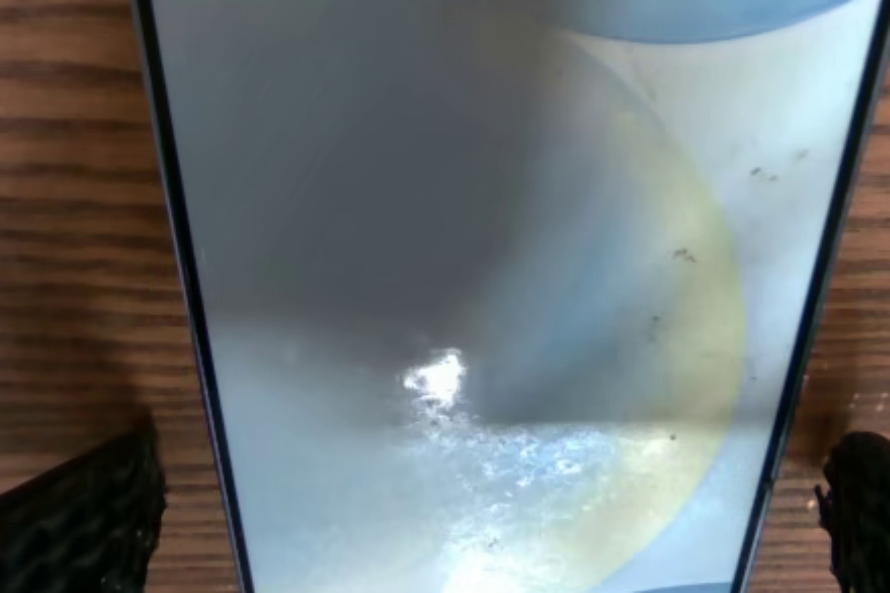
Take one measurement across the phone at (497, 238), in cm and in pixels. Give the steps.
Actual span ~ 8.2 cm
Edges: (176, 238), (836, 238)
Apparent span = 836 - 176 = 660 px
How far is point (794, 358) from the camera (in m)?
0.088
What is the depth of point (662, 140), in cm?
7.4
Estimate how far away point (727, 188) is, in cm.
7.7
